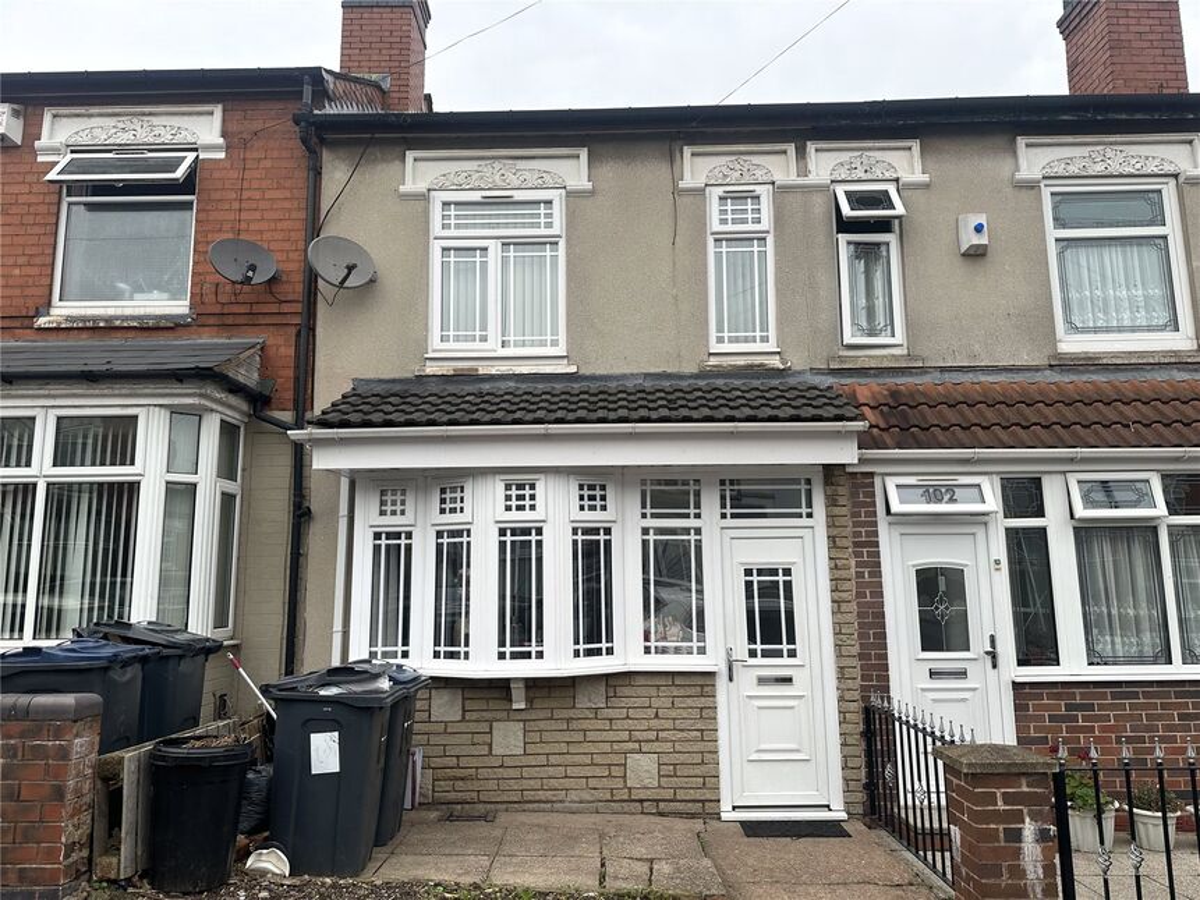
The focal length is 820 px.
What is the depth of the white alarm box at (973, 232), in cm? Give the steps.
Endpoints: (972, 213), (972, 256)
Physical size ≈ 38.9 cm
Apparent size = 256 - 213 = 43 px
Distance from the camera = focal length * physical size / apparent size = 820 * 38.9 / 43 = 741.8 cm
